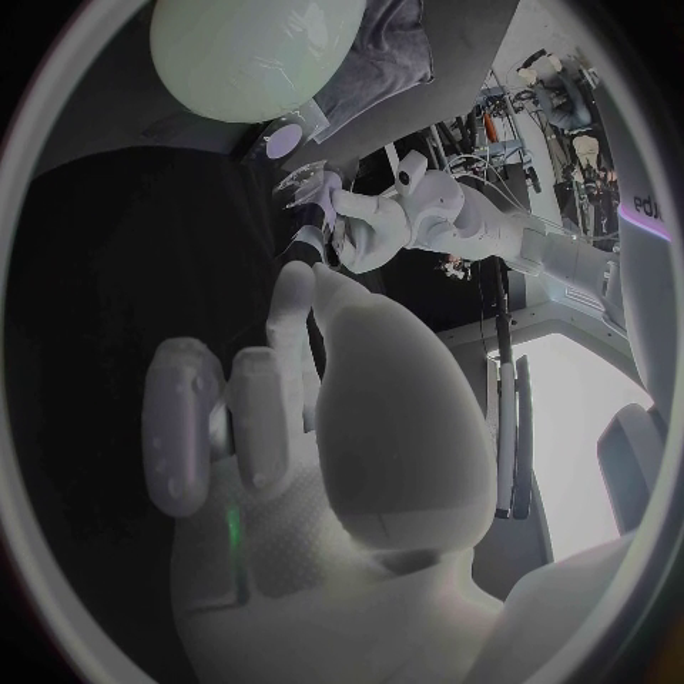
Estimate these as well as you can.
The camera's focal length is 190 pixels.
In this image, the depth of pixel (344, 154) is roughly 0.504 m.
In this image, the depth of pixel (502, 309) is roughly 0.527 m.
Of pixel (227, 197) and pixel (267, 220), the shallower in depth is pixel (227, 197).
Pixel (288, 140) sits 0.313 m from the camera.
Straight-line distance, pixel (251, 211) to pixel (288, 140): 0.526 m.
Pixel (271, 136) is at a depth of 0.273 m.
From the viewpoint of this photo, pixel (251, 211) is 0.738 m away.
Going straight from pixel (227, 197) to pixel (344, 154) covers 0.478 m.
